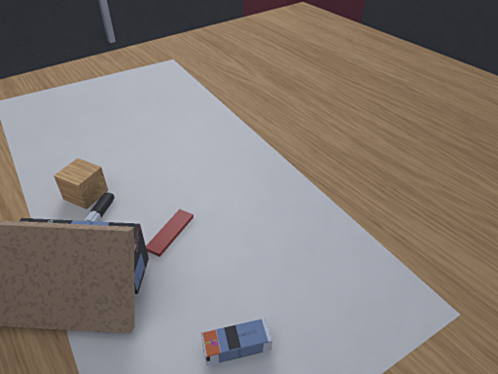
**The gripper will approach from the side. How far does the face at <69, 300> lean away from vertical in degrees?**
32

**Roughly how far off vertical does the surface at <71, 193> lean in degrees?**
0

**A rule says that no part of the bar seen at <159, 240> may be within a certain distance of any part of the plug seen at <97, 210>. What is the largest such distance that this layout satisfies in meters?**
0.075

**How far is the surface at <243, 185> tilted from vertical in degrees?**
90

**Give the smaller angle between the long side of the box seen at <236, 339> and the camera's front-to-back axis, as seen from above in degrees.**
75

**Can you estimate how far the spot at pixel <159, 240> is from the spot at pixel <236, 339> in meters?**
0.156

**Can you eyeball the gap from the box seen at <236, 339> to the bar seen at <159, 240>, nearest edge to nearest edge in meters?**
0.114

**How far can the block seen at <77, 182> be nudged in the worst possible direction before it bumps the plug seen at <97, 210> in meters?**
0.007

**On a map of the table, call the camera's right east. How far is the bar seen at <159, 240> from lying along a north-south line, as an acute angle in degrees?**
26

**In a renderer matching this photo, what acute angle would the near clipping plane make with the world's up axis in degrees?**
42

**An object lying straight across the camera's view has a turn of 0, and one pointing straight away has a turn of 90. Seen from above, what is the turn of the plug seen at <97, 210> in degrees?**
77

